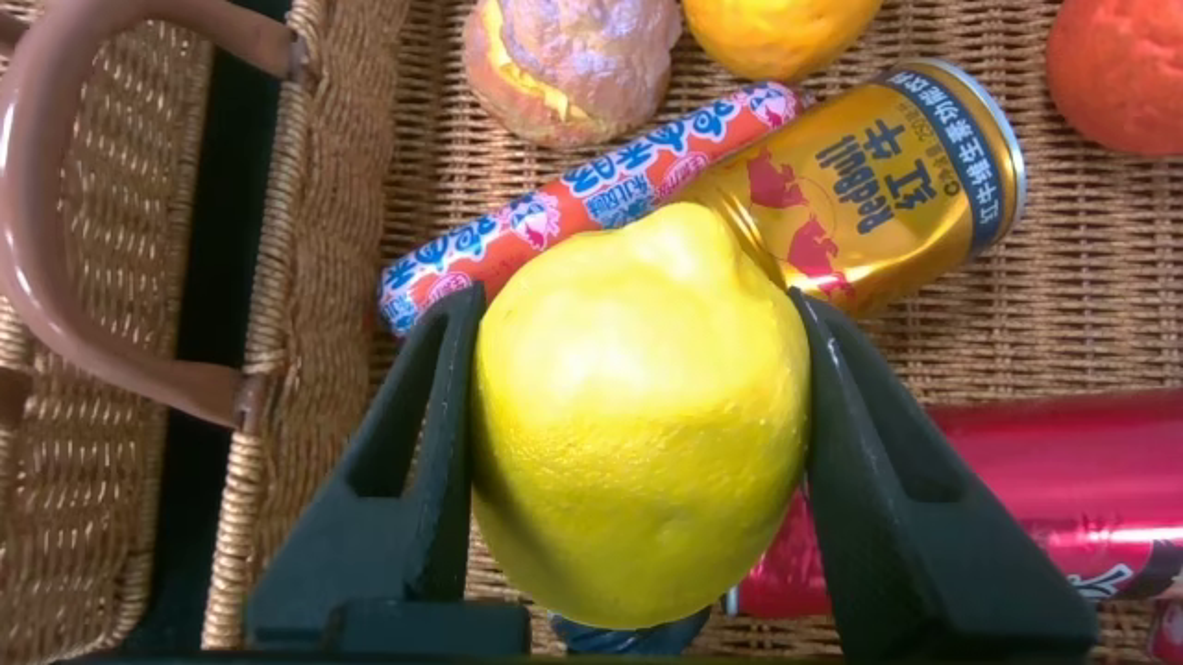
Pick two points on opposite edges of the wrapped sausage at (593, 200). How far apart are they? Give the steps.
Actual span ≈ 16.4 cm
Edges: (379, 310), (797, 97)
Apparent span = √((797 − 379)² + (310 − 97)²) = 469 px
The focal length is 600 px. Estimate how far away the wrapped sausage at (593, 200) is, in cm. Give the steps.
Distance = focal length × actual span / apparent span = 600 × 16.4 / 469 = 21.0 cm
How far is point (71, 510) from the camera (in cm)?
20.0
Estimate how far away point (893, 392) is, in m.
0.103
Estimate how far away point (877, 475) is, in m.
0.090
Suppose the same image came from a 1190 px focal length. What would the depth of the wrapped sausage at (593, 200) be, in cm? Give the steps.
Distance = focal length × actual span / apparent span = 1190 × 16.4 / 469 = 41.6 cm
